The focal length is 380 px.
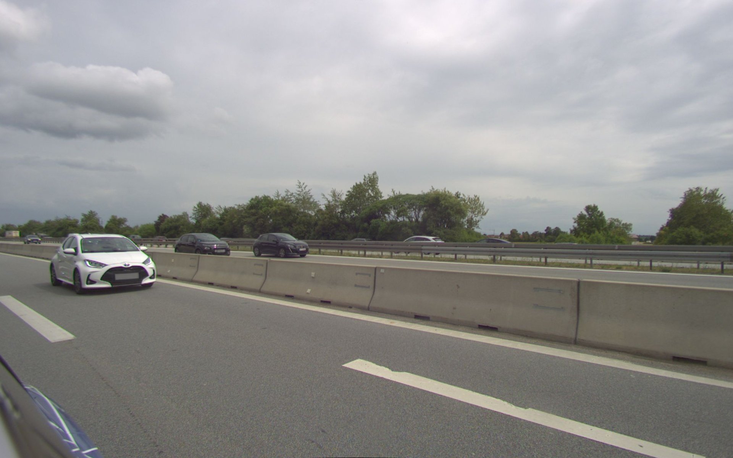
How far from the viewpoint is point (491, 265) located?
17.0m

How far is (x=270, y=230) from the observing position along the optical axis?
76.0m

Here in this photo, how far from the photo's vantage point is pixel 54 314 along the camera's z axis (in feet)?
23.1

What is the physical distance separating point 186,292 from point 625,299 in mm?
9270

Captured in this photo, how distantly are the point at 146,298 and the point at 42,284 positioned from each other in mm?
5570

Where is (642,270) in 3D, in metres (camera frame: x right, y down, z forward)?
(10.34, 1.53, 13.99)

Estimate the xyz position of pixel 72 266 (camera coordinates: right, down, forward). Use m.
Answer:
(-7.86, 1.02, 10.39)

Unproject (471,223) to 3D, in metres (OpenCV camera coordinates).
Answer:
(17.66, -0.62, 60.67)

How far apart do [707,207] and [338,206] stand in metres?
56.2

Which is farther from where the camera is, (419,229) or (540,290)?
(419,229)

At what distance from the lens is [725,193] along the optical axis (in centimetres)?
5278

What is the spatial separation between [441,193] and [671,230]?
35.4m

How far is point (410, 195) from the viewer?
57.9m

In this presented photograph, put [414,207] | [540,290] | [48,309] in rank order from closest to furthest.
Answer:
1. [540,290]
2. [48,309]
3. [414,207]

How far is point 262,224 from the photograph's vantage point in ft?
258

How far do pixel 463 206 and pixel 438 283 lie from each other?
49158 mm

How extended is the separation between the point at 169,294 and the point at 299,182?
67.4 m

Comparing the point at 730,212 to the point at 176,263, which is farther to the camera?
the point at 730,212

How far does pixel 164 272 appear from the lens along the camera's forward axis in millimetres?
13001

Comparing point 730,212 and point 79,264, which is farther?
point 730,212

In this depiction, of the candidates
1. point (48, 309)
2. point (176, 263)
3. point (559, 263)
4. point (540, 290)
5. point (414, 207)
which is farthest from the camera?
point (414, 207)

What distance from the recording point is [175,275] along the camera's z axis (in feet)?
40.7

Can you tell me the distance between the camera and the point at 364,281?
7478mm
